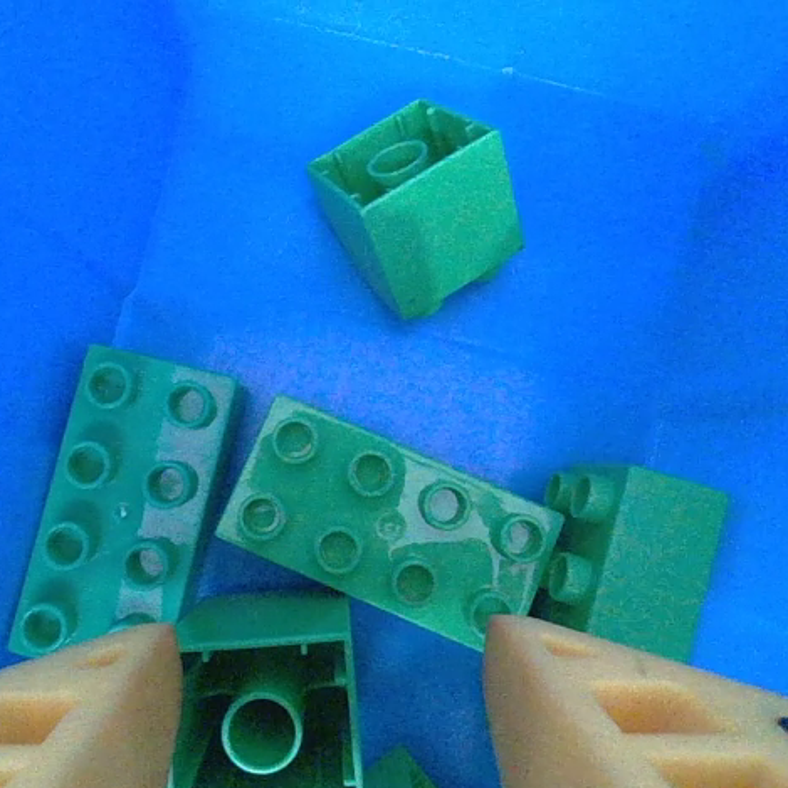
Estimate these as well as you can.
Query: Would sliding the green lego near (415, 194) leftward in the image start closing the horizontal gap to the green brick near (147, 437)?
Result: yes
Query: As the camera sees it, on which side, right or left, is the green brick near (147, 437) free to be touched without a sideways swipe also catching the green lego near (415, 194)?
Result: left
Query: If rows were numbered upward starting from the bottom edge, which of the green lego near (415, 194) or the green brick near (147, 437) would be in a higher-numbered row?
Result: the green lego
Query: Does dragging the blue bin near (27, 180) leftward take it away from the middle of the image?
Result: yes
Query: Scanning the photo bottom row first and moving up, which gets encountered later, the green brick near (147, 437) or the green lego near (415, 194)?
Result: the green lego
